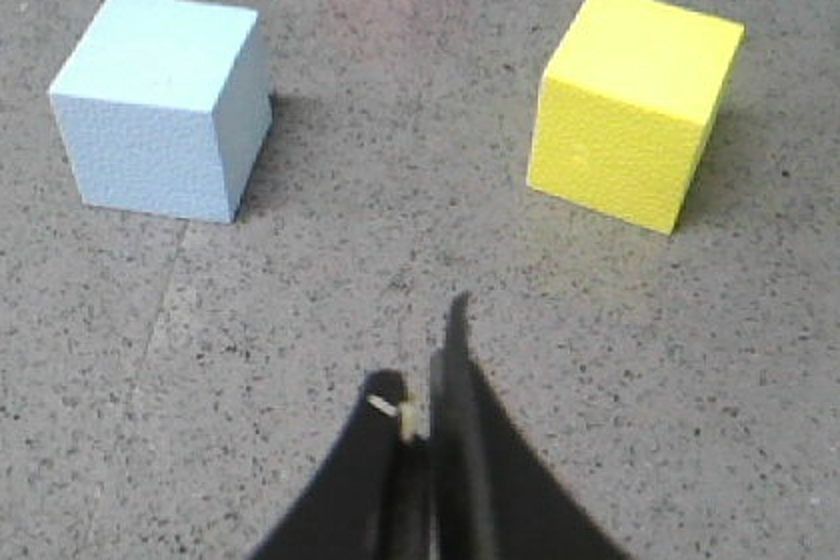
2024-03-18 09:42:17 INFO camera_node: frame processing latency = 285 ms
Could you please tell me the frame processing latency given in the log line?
The frame processing latency is 285 ms.
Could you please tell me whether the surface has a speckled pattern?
Yes, the surface is covered in small dark speckles.
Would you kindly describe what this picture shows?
A light blue cube and a yellow cube sit apart on a speckled grey surface, with the dark fingers of a gripper reaching in from the bottom of the picture.
How far forward must the end effector still travel before its fingertips draw even with the yellow cube at (635, 107) in cm?
Approximately 23.4 centimetres.
Measure the sideways offset of the yellow cube at (635, 107) from the jaws. Report lengths in cm.
Right by 7.5 centimetres.
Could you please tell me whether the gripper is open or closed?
Closed, or nearly so
